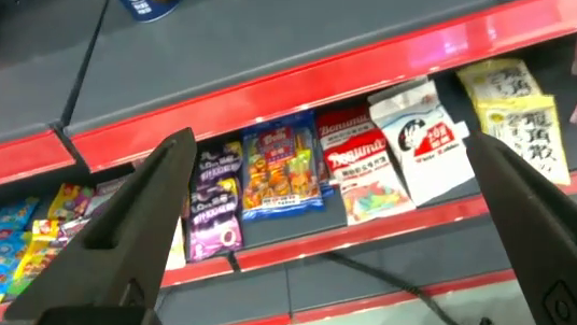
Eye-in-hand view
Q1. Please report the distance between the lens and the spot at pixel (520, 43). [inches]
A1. Its depth is about 11.5 in.

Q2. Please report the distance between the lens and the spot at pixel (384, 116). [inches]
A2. Its depth is about 27.2 in.

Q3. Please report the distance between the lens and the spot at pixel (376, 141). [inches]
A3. Its depth is about 26.5 in.

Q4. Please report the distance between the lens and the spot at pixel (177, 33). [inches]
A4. Its depth is about 15.6 in.

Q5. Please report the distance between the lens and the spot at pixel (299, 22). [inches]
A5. Its depth is about 13.4 in.

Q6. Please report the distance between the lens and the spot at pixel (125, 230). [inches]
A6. Its depth is about 3.5 in.

